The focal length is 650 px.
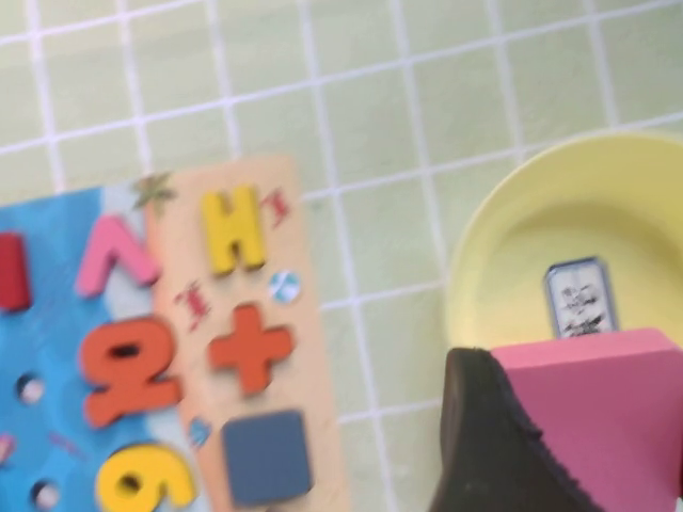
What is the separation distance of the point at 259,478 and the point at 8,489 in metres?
0.116

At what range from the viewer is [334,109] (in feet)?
0.962

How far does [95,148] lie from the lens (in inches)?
11.95

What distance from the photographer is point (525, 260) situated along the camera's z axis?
0.280m

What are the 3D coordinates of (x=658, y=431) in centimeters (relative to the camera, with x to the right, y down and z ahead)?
(5.4, 2.9, 11.3)

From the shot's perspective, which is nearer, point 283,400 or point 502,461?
point 502,461

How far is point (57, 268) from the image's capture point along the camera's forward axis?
29.6 centimetres

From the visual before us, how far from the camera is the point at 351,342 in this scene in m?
0.284

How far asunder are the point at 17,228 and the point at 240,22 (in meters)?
0.139

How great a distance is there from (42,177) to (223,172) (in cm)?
8.7

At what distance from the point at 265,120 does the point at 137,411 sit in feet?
0.460

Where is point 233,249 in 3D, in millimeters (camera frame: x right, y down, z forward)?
(-49, -6, 289)

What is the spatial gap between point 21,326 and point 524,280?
22.5 cm

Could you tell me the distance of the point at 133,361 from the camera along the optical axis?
11.14 inches

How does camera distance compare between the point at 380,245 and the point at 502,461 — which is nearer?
the point at 502,461

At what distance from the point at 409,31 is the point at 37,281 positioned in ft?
0.663

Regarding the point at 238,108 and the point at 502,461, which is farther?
the point at 238,108

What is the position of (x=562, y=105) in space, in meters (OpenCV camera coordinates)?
(0.095, -0.069, 0.284)

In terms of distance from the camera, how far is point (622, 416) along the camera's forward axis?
0.370ft

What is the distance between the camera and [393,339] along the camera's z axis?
0.283 meters

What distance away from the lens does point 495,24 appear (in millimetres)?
290
